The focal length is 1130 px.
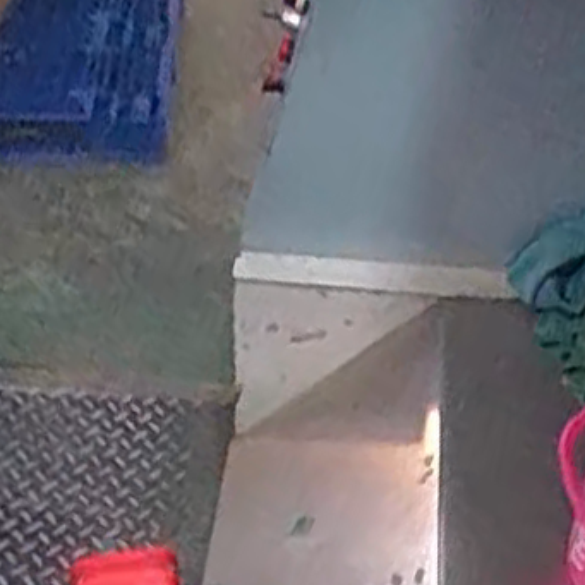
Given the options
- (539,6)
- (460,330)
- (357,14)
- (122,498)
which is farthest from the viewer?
(122,498)

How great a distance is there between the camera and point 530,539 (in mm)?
1040

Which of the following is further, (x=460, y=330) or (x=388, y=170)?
(x=388, y=170)

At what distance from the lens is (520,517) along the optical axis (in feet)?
3.456

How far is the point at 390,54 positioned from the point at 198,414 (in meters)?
0.922

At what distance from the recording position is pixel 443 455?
1.126 meters

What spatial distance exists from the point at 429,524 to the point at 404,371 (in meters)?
0.232

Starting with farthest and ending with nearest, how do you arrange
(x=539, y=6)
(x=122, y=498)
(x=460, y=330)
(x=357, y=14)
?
(x=122, y=498), (x=357, y=14), (x=460, y=330), (x=539, y=6)

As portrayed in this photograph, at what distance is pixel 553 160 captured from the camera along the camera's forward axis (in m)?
1.226

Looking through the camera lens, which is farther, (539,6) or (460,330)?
(460,330)

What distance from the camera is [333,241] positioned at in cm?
158.0

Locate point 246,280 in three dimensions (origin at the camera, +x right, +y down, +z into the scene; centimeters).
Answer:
(-5.3, -1.3, 131.1)

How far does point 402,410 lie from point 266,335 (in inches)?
7.65

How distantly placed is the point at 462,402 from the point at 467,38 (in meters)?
0.381

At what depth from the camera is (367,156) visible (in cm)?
146.5

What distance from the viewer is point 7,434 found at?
1.992m

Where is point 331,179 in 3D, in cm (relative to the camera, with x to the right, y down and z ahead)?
(5.3, -15.1, 153.8)

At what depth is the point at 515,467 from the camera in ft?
3.552

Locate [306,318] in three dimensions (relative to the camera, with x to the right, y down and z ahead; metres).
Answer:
(0.016, 0.030, 1.290)

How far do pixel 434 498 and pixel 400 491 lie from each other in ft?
0.180

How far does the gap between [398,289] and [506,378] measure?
0.575 feet

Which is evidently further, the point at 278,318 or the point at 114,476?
the point at 114,476
